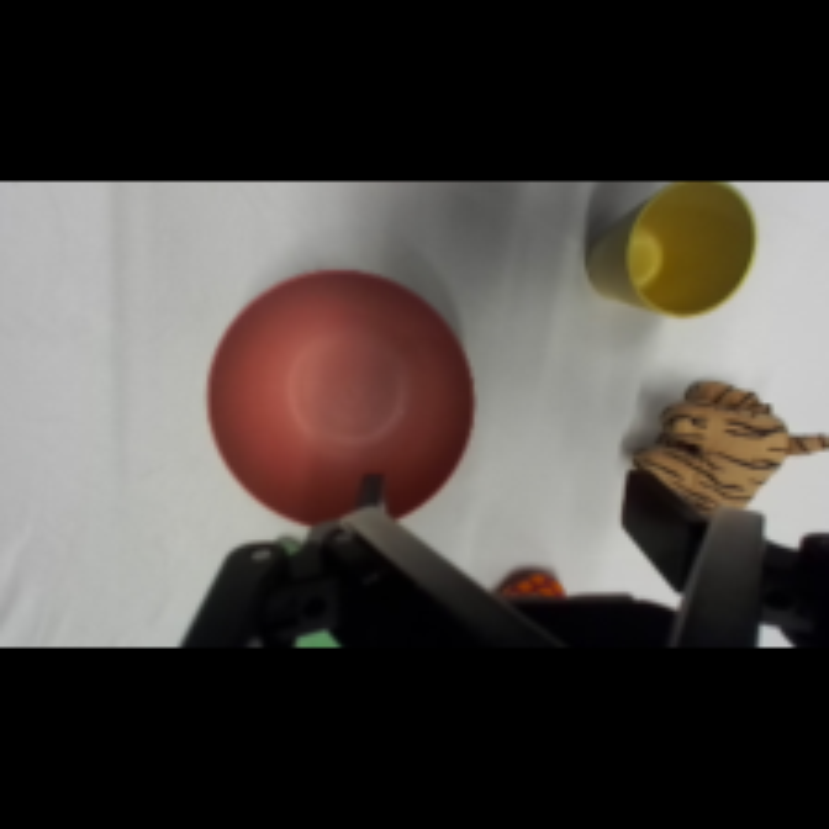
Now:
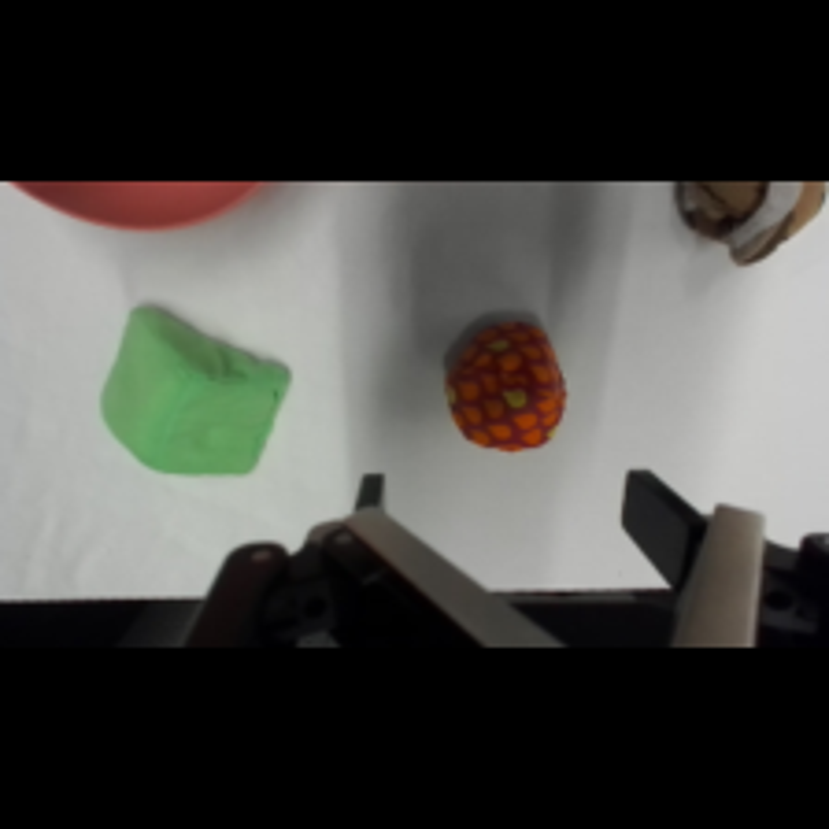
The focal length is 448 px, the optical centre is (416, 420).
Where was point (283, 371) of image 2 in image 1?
hidden
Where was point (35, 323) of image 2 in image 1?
[197, 540]
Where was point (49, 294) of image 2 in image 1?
[216, 522]
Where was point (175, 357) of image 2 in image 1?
hidden
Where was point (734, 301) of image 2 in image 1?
hidden
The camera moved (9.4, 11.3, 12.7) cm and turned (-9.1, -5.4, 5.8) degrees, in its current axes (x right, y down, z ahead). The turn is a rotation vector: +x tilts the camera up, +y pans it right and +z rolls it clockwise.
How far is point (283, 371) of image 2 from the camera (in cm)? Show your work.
Same point in image 1: hidden, so can't triangulate
Depth ≈ 27.8 cm
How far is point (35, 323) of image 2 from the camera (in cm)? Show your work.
Same point in image 1: (197, 540)
Lens distortion: small
Without the rotation = (197, 540) rotated by (9.1, 5.4, -5.8) degrees = (262, 481)
Disparity in x = 262 - 35 = 227 px
Pixels from centre = 262 - 416 = -154 px
Depth = (focal length · move right - pixels from centre · move ahead) / disparity = (448 · 9.4 - (-154) · 12.7) / 227 = (4211.2 - (-1955.8)) / 227 = 6167 / 227 = 27.2 cm
